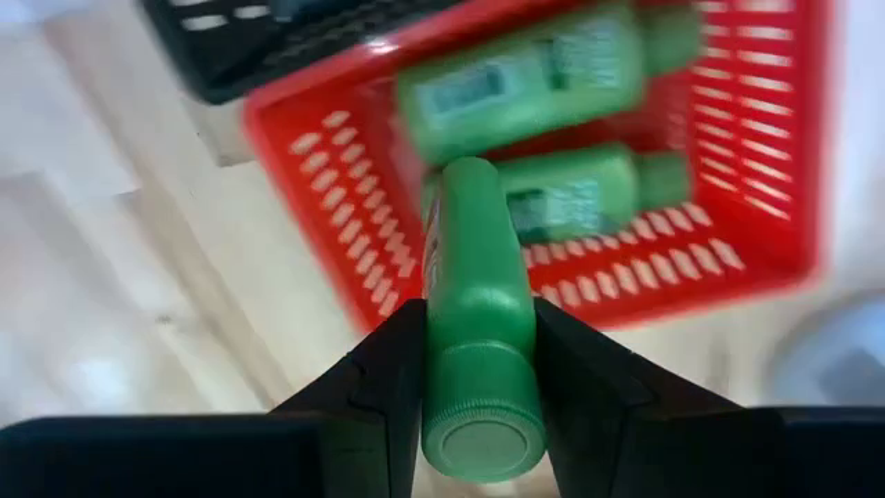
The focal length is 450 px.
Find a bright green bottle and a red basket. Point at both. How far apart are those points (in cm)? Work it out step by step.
Bright green bottle: at (474, 277), depth ≈ 9.4 cm
Red basket: at (775, 263), depth ≈ 14.8 cm
Gap across the image ≈ 10.4 cm
Depth gap = 14.8 − 9.4 = 5.4 cm
Distance = √(gap across the image² + depth gap²) = √(10.4² + 5.4²) = 11.7 cm
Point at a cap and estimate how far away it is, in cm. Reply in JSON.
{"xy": [481, 443], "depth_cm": 8.1}
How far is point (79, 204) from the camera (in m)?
0.217
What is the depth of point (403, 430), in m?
0.071
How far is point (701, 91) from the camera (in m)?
0.161
